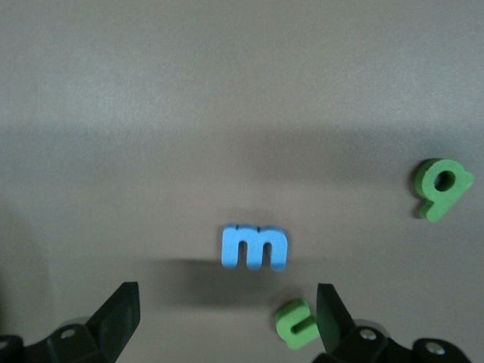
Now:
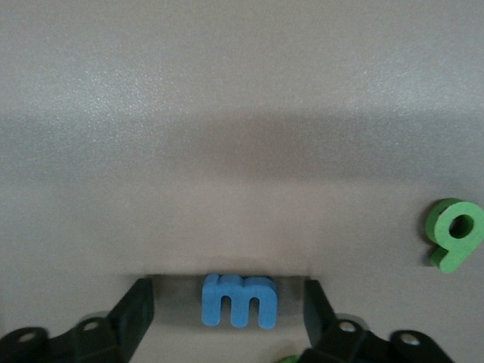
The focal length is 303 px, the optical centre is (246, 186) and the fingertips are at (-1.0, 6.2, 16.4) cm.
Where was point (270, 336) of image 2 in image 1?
[280, 282]
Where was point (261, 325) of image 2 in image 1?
[273, 268]
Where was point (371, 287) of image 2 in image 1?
[367, 238]
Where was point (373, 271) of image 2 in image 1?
[369, 224]
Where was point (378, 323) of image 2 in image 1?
[373, 270]
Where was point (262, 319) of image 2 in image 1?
[274, 262]
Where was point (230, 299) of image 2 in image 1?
[247, 243]
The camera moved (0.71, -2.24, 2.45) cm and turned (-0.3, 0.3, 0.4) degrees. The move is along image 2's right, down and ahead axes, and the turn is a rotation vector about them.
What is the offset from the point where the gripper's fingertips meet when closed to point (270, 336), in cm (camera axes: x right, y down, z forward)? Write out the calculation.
In image 1: (280, 282)
Lens distortion: small
Corrected for the turn = (280, 282) rotated by (0.3, -0.3, -0.4) degrees = (279, 280)
Shift in y = 280 - 336 = -56 px
Pixels from centre = 280 - 186 = 94 px
Depth = (focal length × move down - pixels from centre × move ahead) / shift = (303 × (-2.24) - 94 × 2.45) / (-56) = (-678.72 - 230.3) / (-56) = -909.02 / (-56) = 16.2 cm
Right of the camera = (x - centre x) × depth / focal length = (270 - 246) × 16.2 / 303 = 1.3 cm
Down from the camera = (y - centre y) × depth / focal length = (336 - 186) × 16.2 / 303 = 8.0 cm
Offset = (right, down, depth) - fingertips = (1.3, 8.0, 16.2) - (-1.0, 6.2, 16.4) = (2.3, 1.8, -0.2) cm
Between the fingers? no
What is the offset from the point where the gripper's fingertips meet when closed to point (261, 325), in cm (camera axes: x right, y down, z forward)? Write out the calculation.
In image 1: (273, 268)
Lens distortion: small
Corrected for the turn = (273, 268) rotated by (0.3, -0.3, -0.4) degrees = (272, 266)
Shift in y = 266 - 325 = -59 px
Pixels from centre = 266 - 186 = 80 px
Depth = (focal length × move down - pixels from centre × move ahead) / shift = (303 × (-2.24) - 80 × 2.45) / (-59) = (-678.72 - 196) / (-59) = -874.72 / (-59) = 14.8 cm
Right of the camera = (x - centre x) × depth / focal length = (261 - 246) × 14.8 / 303 = 0.7 cm
Down from the camera = (y - centre y) × depth / focal length = (325 - 186) × 14.8 / 303 = 6.8 cm
Offset = (right, down, depth) - fingertips = (0.7, 6.8, 14.8) - (-1.0, 6.2, 16.4) = (1.7, 0.6, -1.6) cm
Between the fingers? yes
